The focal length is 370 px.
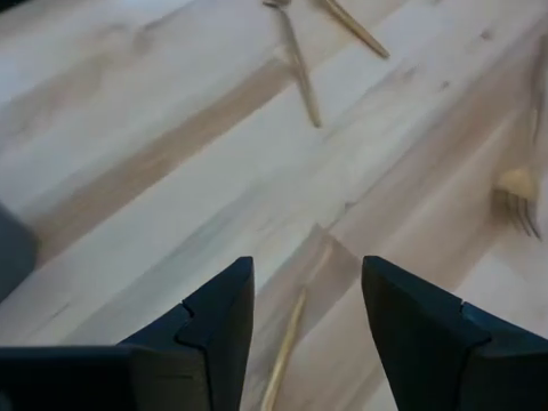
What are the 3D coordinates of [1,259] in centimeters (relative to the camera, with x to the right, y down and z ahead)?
(-14.6, 2.9, 19.6)

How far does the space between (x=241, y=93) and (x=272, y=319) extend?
16.7cm

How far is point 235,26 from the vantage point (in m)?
0.315

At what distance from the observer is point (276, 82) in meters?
0.284

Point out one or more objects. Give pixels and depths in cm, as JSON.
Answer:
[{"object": "gold utensil", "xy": [283, 348], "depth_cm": 19.3}]

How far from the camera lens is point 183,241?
0.222 metres

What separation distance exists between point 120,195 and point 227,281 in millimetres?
175

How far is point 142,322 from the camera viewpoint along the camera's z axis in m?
0.199

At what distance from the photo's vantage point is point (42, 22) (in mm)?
314

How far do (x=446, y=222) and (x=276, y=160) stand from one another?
0.116 metres

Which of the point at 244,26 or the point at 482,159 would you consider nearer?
the point at 482,159

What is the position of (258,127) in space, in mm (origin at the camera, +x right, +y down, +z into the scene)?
(-11, -55, 264)

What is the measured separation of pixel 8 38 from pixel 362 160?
0.996ft

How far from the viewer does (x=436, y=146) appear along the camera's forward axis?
0.845 feet

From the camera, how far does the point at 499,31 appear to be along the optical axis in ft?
1.038

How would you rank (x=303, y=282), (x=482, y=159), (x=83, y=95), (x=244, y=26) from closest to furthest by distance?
(x=303, y=282) < (x=482, y=159) < (x=83, y=95) < (x=244, y=26)

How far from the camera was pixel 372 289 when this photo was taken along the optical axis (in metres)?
0.097

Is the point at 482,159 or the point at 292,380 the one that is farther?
the point at 482,159
